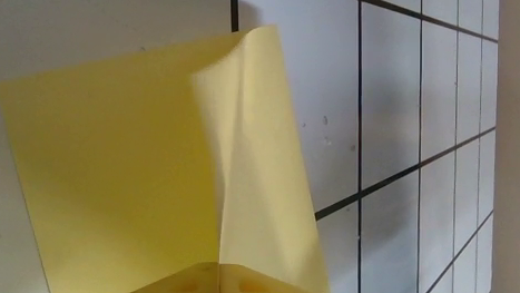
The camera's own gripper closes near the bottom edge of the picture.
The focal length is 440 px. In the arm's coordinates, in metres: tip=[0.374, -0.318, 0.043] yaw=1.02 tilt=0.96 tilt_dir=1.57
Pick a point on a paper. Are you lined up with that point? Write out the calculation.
Paper: at (149, 150)
Spot straight below the gripper: (131, 258)
Error right in the picture ≈ 0.006 m
Error up in the picture ≈ 0.026 m
Picture right, in the arm's axes = (cos(yaw), sin(yaw)) = (cos(1.02), sin(1.02)) = (0.523, 0.852)
Picture up, in the arm's axes = (-sin(yaw), cos(yaw)) = (-0.852, 0.523)
Move = error right × picture right + error up × picture up = 0.006 × (0.523, 0.852) + 0.026 × (-0.852, 0.523) = (-0.019, 0.019) m
New position = tip + move = (0.374, -0.318) + (-0.019, 0.019) = (0.355, -0.299) m
Length of the move = √((-0.019)² + 0.019²) = 0.027 m
Lined up (within 0.02 m)? 0.027 ≥ 0.02, so no
